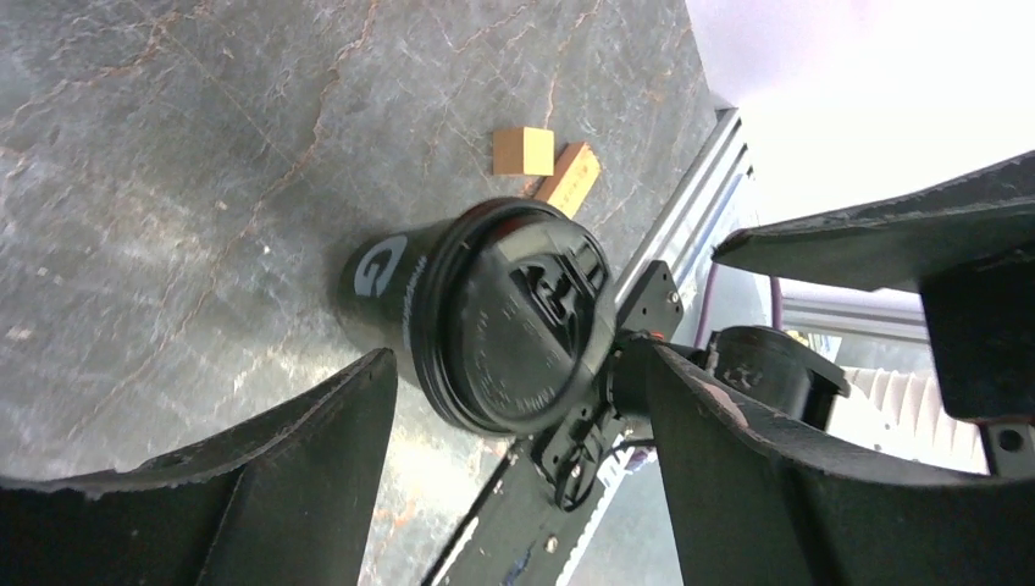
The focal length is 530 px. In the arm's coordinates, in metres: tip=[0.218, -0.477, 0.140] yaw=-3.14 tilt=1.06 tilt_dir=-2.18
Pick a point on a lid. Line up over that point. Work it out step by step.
Lid: at (530, 341)
Spot straight below the gripper: (462, 349)
Gap right in the image ≈ 0.031 m
Gap up in the image ≈ -0.001 m
Image right, in the arm's axes = (cos(yaw), sin(yaw)) = (cos(-3.14), sin(-3.14)) = (-1.000, -0.002)
Image up, in the arm's axes = (-sin(yaw), cos(yaw)) = (0.002, -1.000)
Move = gap right × image right + gap up × image up = 0.031 × (-1.000, -0.002) + (-0.001) × (0.002, -1.000) = (-0.031, 0.001) m
Target = tip + move = (0.218, -0.477) + (-0.031, 0.001) = (0.187, -0.476) m
Distance to move = √((-0.031)² + 0.001²) = 0.031 m
Already lined up (within 0.02 m)? 0.031 ≥ 0.02, so no
